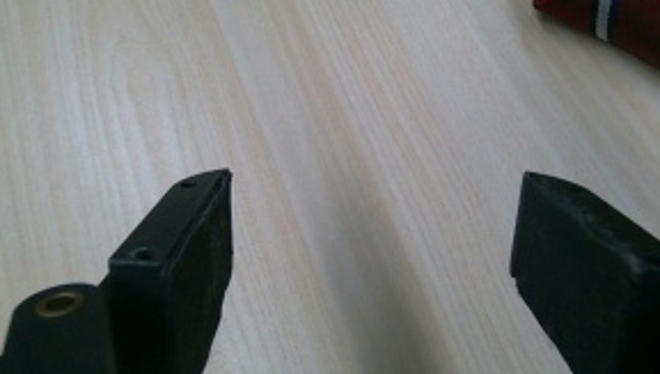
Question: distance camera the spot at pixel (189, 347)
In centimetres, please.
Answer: 7.6 centimetres

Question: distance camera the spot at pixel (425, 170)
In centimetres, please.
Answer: 16.2 centimetres

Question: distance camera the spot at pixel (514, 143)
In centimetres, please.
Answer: 16.2 centimetres

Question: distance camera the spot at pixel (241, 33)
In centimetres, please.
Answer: 18.0 centimetres

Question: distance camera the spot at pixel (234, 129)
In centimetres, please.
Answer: 17.1 centimetres

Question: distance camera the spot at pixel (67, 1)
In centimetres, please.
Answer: 19.0 centimetres

